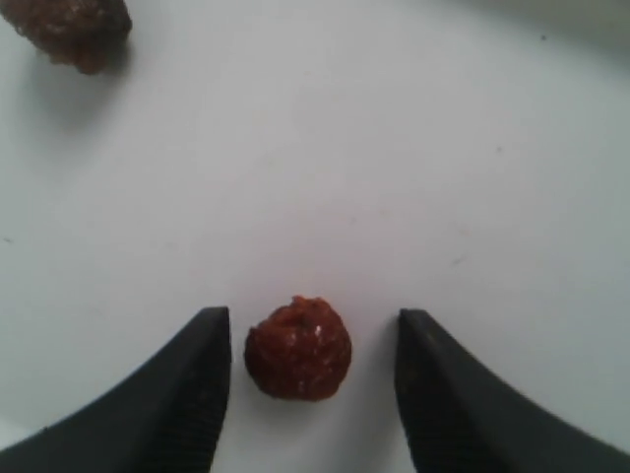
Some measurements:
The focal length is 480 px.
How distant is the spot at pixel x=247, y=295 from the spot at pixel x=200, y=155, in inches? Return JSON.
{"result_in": 1.5}
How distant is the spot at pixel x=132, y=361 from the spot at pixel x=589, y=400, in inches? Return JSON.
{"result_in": 4.8}
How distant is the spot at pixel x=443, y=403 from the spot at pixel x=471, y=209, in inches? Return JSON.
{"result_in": 1.9}
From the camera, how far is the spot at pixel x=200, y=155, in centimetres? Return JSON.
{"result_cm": 12.1}
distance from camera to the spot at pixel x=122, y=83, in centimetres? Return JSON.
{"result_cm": 12.0}
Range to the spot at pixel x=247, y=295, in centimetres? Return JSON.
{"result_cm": 12.9}
